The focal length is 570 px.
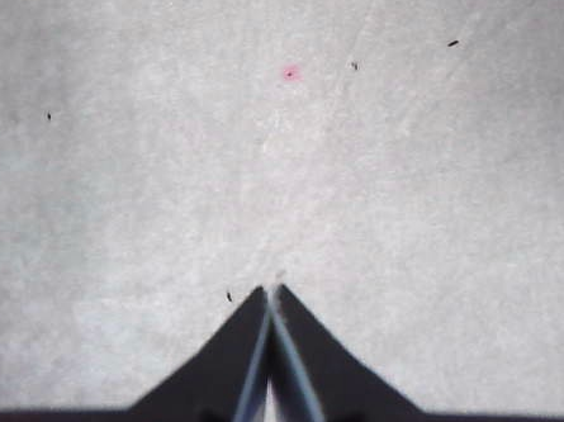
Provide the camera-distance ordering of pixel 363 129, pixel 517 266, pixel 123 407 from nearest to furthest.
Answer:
pixel 517 266 → pixel 363 129 → pixel 123 407

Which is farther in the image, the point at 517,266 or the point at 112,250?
the point at 112,250

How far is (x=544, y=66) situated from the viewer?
0.963ft

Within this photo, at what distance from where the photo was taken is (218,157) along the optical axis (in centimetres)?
33.4

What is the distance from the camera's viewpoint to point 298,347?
0.325 feet

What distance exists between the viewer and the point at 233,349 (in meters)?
0.098

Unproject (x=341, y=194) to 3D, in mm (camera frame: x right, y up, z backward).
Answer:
(33, 9, -317)

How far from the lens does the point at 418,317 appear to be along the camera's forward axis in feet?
1.002

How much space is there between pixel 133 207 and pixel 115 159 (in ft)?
0.106

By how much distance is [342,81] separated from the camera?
31.8cm

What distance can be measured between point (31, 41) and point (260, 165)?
0.177 meters

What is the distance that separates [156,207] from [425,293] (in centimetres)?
16.2

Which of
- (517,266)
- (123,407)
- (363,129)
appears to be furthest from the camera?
(123,407)

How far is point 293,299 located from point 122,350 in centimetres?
25.4

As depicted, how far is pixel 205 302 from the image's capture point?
0.334 m

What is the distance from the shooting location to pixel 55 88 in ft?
1.187

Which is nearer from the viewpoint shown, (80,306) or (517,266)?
(517,266)

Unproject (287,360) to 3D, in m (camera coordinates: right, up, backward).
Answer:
(0.001, -0.027, -0.103)

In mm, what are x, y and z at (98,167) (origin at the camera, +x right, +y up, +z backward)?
(-114, 27, -353)

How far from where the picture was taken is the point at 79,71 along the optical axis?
0.358m

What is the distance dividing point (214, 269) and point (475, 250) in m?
0.144

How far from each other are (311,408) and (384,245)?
23.3 centimetres

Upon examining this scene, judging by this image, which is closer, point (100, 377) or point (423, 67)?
point (423, 67)
